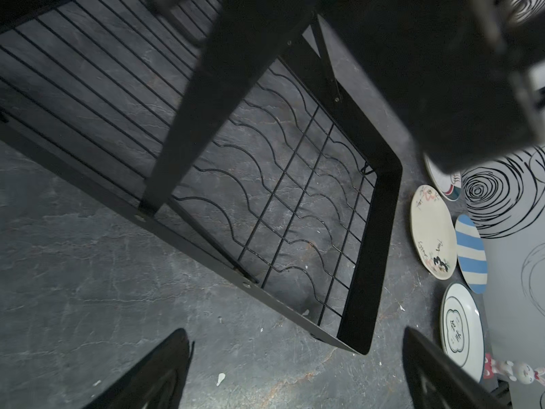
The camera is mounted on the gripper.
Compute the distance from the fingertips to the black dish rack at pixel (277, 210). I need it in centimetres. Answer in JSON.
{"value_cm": 21.0}
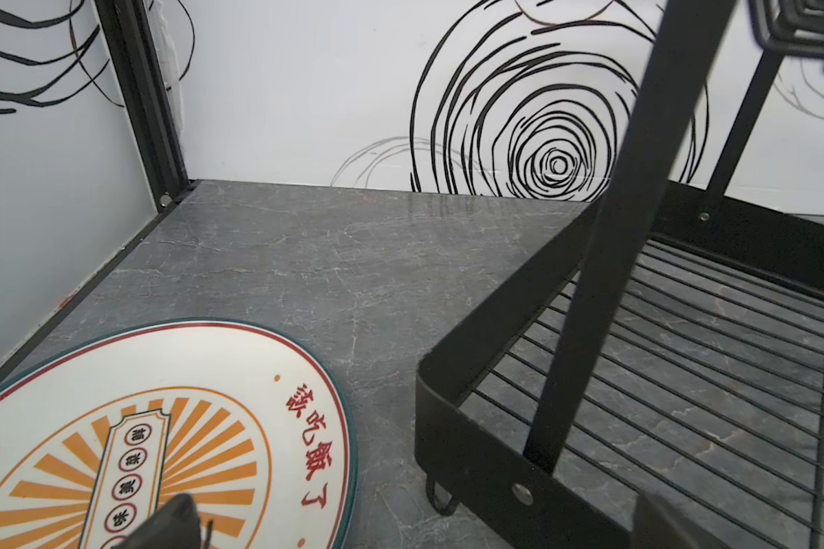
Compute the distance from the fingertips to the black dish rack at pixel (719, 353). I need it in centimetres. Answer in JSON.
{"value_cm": 28.4}
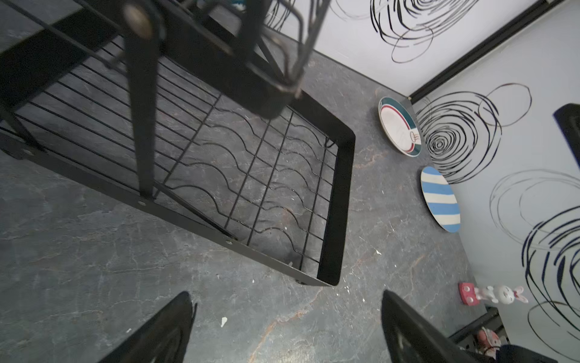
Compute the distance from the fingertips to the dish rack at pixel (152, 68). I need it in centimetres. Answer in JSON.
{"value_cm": 10.6}
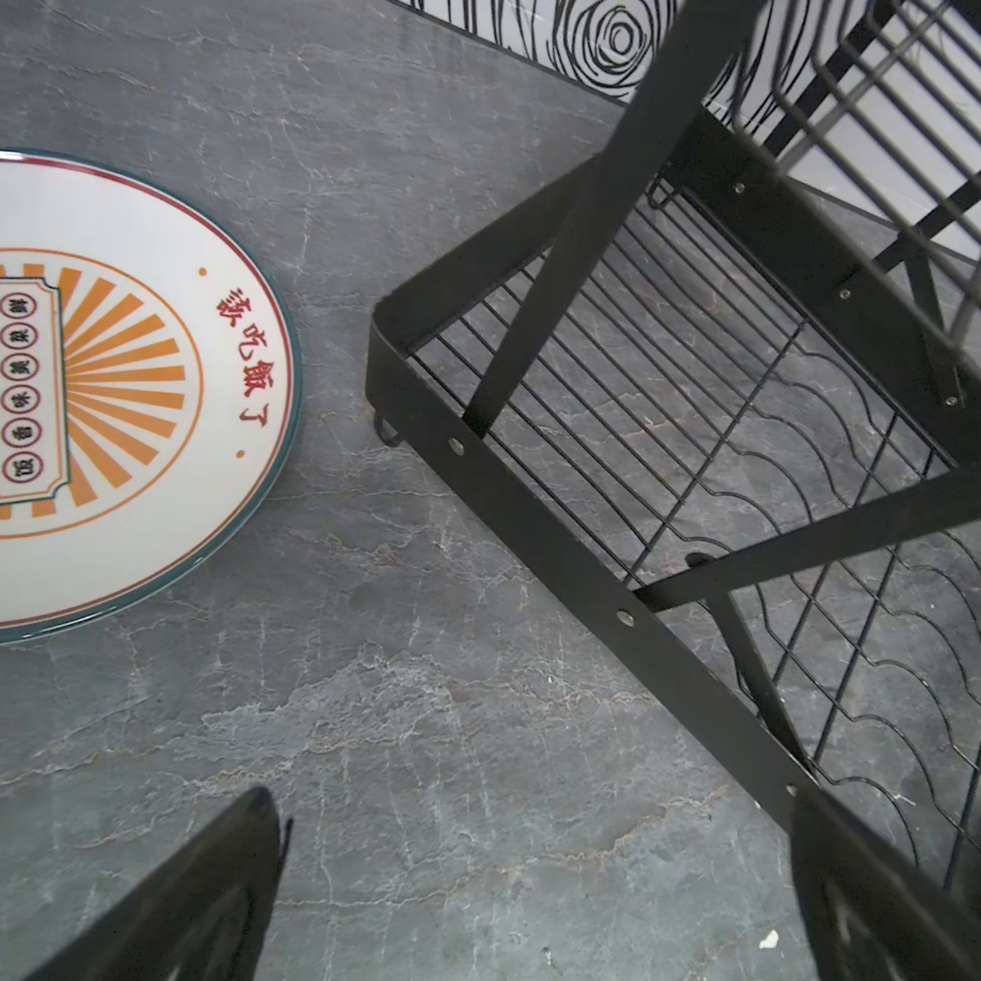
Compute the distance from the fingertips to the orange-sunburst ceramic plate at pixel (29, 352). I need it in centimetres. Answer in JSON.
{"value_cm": 27.6}
